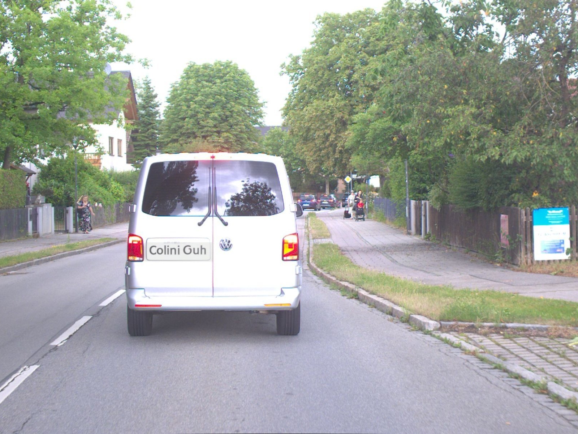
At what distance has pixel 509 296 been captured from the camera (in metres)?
16.4

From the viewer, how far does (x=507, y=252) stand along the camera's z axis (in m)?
23.4

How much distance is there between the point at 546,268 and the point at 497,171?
4208 millimetres

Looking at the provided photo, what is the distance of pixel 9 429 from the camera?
8.23m

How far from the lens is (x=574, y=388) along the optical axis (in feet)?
32.2

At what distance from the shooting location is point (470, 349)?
1221 centimetres

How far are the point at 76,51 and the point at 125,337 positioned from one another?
2701cm

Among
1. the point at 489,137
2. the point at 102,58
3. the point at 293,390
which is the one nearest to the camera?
the point at 293,390

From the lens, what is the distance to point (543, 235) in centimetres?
2081

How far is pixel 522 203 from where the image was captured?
22576mm

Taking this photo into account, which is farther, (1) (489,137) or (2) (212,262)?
(1) (489,137)

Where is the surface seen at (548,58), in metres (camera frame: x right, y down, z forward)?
(4.35, -2.65, 20.82)

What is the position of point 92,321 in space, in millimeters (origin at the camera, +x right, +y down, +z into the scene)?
(-2459, 1295, 15439)

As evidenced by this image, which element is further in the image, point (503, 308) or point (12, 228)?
point (12, 228)

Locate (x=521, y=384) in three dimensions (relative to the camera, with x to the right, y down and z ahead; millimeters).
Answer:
(1908, 1362, 10169)

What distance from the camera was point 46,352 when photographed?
40.7 ft

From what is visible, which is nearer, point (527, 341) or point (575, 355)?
point (575, 355)

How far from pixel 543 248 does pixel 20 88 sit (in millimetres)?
22936

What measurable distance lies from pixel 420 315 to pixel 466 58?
34.3ft

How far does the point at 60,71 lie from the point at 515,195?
19460mm

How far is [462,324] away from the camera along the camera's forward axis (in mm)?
13744

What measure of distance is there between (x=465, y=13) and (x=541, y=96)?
2.43m

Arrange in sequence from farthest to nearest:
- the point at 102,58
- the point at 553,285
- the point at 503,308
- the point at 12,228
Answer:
the point at 102,58
the point at 12,228
the point at 553,285
the point at 503,308
